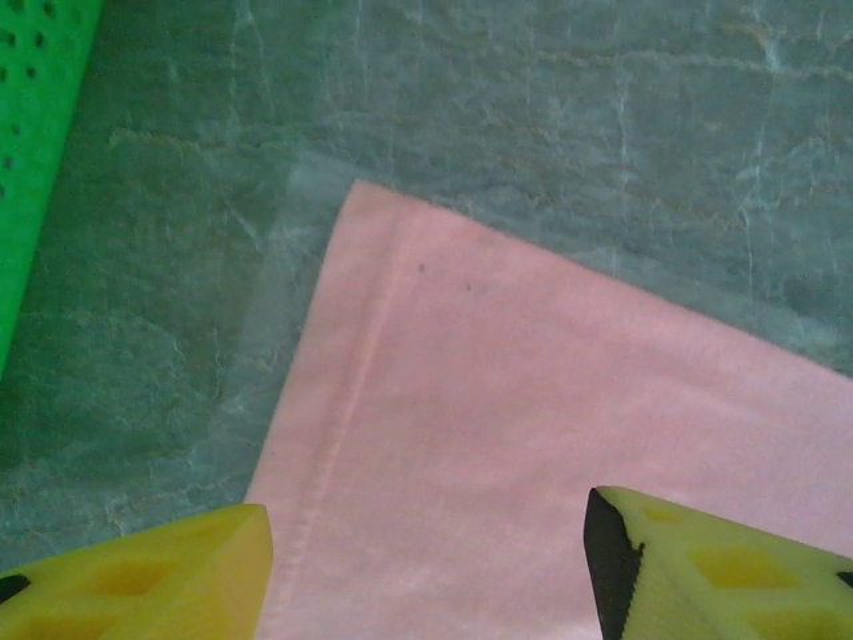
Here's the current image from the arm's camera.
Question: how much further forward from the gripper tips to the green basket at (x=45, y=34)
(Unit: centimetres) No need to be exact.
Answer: 7 cm.

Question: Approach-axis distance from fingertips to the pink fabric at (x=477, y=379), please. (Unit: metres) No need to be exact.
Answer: 0.07 m.

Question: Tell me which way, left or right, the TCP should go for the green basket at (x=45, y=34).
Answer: Left.

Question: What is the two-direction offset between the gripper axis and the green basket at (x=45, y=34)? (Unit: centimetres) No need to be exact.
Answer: 9 cm to the left and 8 cm up.

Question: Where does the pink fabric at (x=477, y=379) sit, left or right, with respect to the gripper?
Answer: Right.

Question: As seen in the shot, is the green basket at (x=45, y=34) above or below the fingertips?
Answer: Above.

